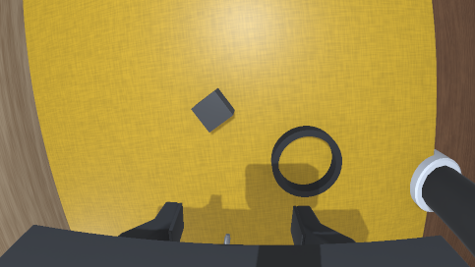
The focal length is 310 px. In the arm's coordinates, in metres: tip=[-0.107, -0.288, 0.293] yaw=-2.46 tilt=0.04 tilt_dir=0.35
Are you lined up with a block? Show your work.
Block: at (213, 110)
Spot straight below the gripper: (246, 118)
Gap right in the image ~ -0.039 m
Gap up in the image ~ 0.017 m
Image right, in the arm's axes = (cos(yaw), sin(yaw)) = (cos(-2.46), sin(-2.46)) = (-0.777, -0.630)
Image up, in the arm's axes = (-sin(yaw), cos(yaw)) = (0.630, -0.777)
Move = gap right * image right + gap up * image up = -0.039 * (-0.777, -0.630) + 0.017 * (0.630, -0.777) = (0.041, 0.011) m
New position = tip + move = (-0.107, -0.288) + (0.041, 0.011) = (-0.066, -0.277) m
Distance to move = sqrt(0.041**2 + 0.011**2) = 0.042 m
Lined up (within 0.02 m)? 0.042 >= 0.02, so no
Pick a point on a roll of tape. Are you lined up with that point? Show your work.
Roll of tape: at (323, 181)
Spot straight below the gripper: (246, 118)
Gap right in the image ~ 0.106 m
Gap up in the image ~ -0.080 m
Image right, in the arm's axes = (cos(yaw), sin(yaw)) = (cos(-2.46), sin(-2.46)) = (-0.777, -0.630)
Image up, in the arm's axes = (-sin(yaw), cos(yaw)) = (0.630, -0.777)
Move = gap right * image right + gap up * image up = 0.106 * (-0.777, -0.630) + (-0.080) * (0.630, -0.777) = (-0.133, -0.005) m
New position = tip + move = (-0.107, -0.288) + (-0.133, -0.005) = (-0.240, -0.293) m
Distance to move = sqrt((-0.133)**2 + (-0.005)**2) = 0.133 m
Lined up (within 0.02 m)? 0.133 >= 0.02, so no
